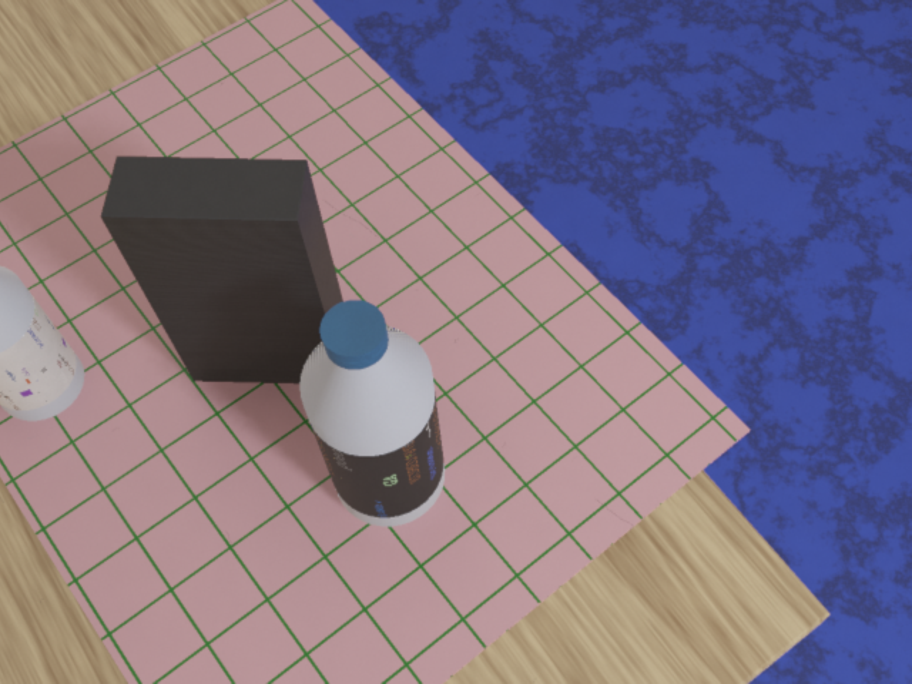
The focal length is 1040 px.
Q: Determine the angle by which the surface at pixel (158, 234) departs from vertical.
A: 0°
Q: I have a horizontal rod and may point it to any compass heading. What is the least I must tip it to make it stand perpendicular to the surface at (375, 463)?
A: 0°
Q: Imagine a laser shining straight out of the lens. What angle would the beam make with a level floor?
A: 60°
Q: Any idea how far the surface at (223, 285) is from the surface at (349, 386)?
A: 12cm
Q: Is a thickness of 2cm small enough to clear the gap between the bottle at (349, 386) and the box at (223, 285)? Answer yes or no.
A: yes
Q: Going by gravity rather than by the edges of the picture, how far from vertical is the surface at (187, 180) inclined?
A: 90°
